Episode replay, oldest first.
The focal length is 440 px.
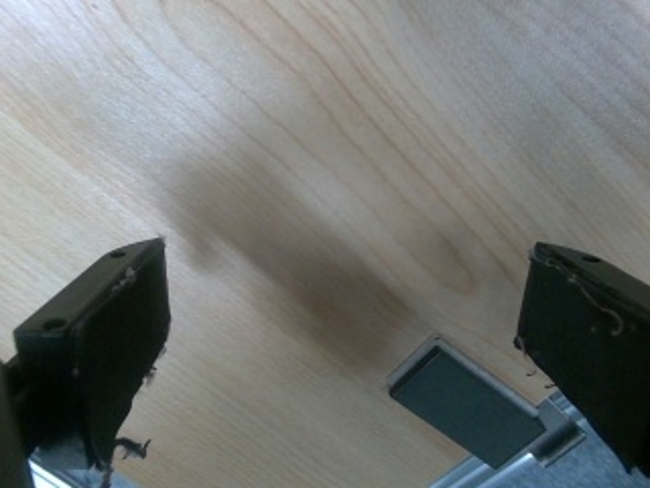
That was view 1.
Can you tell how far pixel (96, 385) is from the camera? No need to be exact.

About 6 cm.

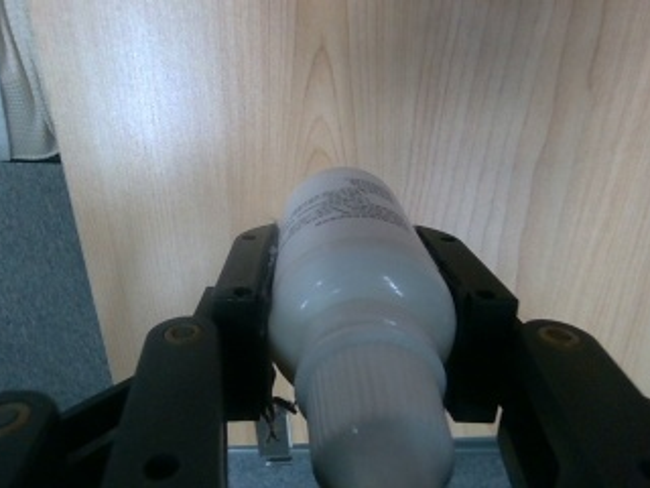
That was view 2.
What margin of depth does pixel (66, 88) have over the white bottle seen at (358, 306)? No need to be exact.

Depth difference is 12 cm.

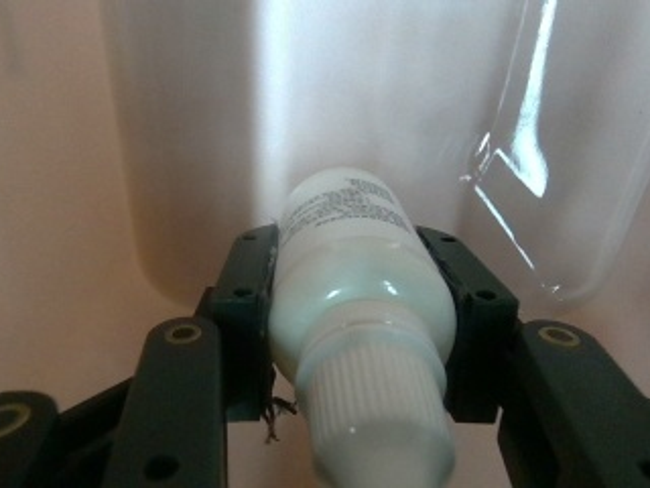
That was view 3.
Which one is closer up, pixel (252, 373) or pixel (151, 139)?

Pixel (252, 373) is the nearer one.

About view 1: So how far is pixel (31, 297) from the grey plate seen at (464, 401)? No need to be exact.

13 cm or so.

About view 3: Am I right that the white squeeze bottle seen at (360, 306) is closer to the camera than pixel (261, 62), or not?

yes

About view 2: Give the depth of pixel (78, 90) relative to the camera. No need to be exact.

Around 19 cm.

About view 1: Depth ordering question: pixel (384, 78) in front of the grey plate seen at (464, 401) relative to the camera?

yes

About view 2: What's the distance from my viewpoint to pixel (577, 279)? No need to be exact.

26 cm, roughly.

